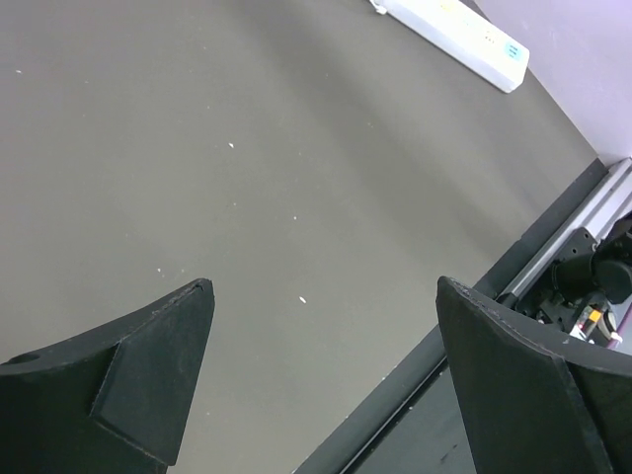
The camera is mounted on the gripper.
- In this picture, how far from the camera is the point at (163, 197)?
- ~387 millimetres.
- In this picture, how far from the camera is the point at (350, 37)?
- ~532 millimetres.
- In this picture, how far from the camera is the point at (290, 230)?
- ~420 millimetres.
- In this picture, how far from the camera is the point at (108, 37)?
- ~418 millimetres.
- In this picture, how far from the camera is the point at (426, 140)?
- ~521 millimetres.
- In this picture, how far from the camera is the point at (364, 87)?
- ~514 millimetres.
